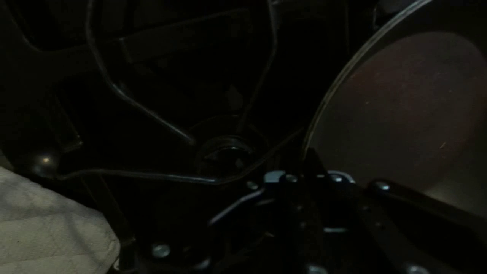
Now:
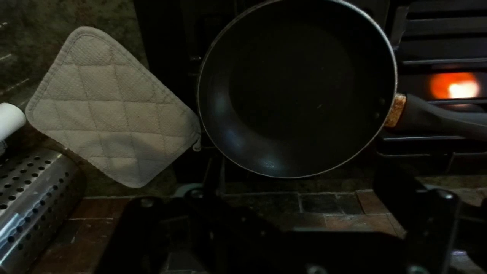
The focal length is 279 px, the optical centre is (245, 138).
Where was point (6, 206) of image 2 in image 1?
out of view
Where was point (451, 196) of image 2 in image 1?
on the gripper
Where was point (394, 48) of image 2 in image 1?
hidden
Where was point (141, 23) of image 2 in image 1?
out of view
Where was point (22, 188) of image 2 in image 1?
out of view
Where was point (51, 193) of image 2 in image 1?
out of view
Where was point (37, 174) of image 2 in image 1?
out of view
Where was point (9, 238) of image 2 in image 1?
out of view
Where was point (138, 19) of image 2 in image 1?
out of view
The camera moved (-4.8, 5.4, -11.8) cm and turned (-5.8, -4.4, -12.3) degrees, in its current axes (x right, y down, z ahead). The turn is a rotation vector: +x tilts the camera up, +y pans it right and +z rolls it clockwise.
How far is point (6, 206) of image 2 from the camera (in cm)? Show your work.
Match in image 1: out of view, so can't triangulate
Depth by eye ~ 36.1 cm
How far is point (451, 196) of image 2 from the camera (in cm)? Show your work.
Match in image 1: it moves with the camera, so can't triangulate
Depth by eye ~ 11.4 cm
